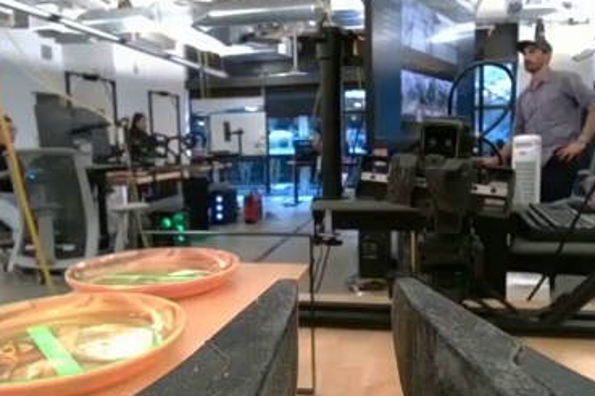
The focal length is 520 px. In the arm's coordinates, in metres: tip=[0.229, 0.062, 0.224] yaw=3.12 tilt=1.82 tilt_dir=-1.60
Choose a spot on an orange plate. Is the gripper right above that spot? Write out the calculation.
Orange plate: pixel (33, 351)
Going straight down, the gripper lands: below the image
Error right in the image ~ -0.187 m
Error up in the image ~ 0.211 m
Image right, in the arm's axes = (cos(yaw), sin(yaw)) = (cos(3.12), sin(3.12)) = (-1.000, 0.022)
Image up, in the arm's axes = (-sin(yaw), cos(yaw)) = (-0.022, -1.000)
Move = error right * image right + error up * image up = -0.187 * (-1.000, 0.022) + 0.211 * (-0.022, -1.000) = (0.182, -0.215) m
Target = tip + move = (0.229, 0.062) + (0.182, -0.215) = (0.411, -0.153) m
Distance to move = sqrt(0.182**2 + (-0.215)**2) = 0.282 m
Lined up (within 0.02 m)? 0.282 >= 0.02, so no
